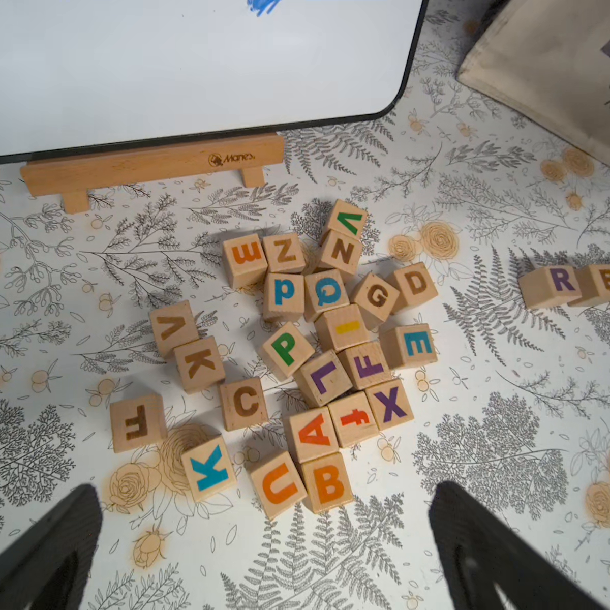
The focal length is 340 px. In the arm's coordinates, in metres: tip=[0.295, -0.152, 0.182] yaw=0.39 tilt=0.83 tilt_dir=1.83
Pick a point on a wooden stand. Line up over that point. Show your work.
Wooden stand: at (68, 176)
Going straight down, the gripper lands at: (231, 461)
Gap right in the picture ~ -0.123 m
Gap up in the picture ~ 0.180 m
Picture right, in the arm's axes = (cos(yaw), sin(yaw)) = (cos(0.39), sin(0.39)) = (0.925, 0.380)
Picture up, in the arm's axes = (-sin(yaw), cos(yaw)) = (-0.380, 0.925)
Move = gap right * picture right + gap up * picture up = -0.123 * (0.925, 0.380) + 0.180 * (-0.380, 0.925) = (-0.182, 0.120) m
New position = tip + move = (0.295, -0.152) + (-0.182, 0.120) = (0.113, -0.032) m
Length of the move = sqrt((-0.182)**2 + 0.120**2) = 0.218 m
Lined up already (within 0.02 m)? 0.218 >= 0.02, so no
